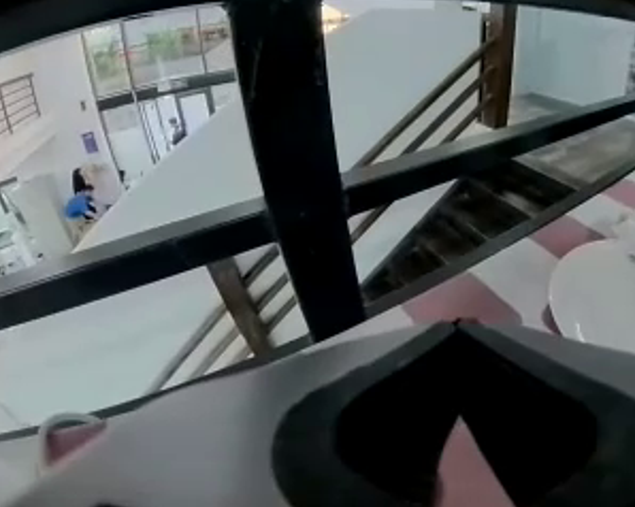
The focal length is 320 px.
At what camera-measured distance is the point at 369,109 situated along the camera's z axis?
1694 mm

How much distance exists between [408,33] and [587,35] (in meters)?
2.517

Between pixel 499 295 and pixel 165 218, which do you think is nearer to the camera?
pixel 499 295

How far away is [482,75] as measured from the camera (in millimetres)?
1714

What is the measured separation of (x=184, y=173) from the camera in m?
1.730

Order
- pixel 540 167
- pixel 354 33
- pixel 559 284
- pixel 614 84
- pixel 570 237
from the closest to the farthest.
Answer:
pixel 559 284, pixel 570 237, pixel 354 33, pixel 540 167, pixel 614 84

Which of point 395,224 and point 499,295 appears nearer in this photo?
point 499,295

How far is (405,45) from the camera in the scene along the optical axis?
5.035 ft

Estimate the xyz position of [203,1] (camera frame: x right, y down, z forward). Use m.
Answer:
(-0.077, -0.134, 0.156)

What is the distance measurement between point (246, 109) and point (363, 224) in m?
1.924

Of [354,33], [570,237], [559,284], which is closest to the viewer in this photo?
[559,284]

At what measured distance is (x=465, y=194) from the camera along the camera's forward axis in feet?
6.814

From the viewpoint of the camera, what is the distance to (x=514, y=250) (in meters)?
0.247

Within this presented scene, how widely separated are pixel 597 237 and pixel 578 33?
3.794 metres

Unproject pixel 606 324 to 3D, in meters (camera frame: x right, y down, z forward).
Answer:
(0.182, 0.062, 0.163)

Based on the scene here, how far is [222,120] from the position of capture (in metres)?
1.624

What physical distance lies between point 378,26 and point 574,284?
179.1 cm

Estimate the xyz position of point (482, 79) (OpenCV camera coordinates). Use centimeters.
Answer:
(105.1, -115.1, 173.4)

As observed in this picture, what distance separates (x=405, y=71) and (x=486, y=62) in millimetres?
643

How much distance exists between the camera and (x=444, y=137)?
6.273ft

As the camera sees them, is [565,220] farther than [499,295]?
Yes

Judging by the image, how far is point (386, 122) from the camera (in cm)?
175.2

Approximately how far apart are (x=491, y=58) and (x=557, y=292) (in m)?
2.135
